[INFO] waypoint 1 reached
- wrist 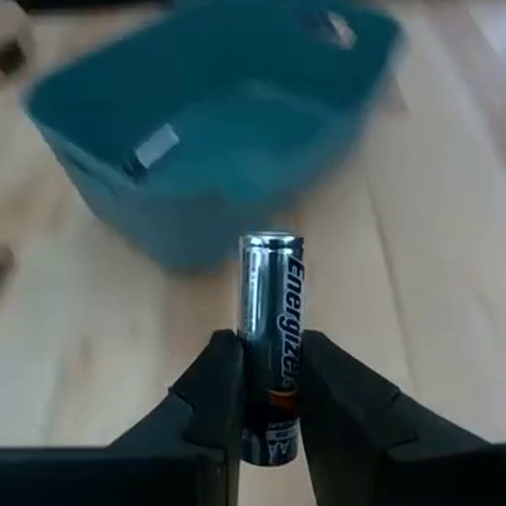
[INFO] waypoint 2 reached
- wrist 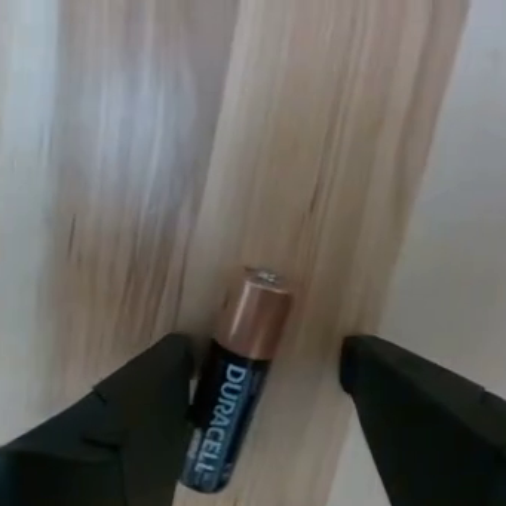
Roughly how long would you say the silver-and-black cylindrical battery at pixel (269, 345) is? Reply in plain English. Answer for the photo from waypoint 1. I'd say 1.8 inches.
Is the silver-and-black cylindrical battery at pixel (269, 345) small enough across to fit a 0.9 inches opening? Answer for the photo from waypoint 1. yep
